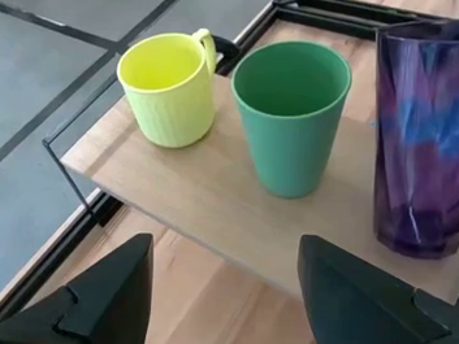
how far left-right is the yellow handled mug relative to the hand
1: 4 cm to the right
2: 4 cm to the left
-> 2
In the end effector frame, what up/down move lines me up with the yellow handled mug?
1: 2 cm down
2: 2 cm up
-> 2
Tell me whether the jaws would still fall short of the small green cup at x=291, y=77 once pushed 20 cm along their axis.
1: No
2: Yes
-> 2
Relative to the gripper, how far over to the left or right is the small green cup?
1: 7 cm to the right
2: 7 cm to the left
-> 1
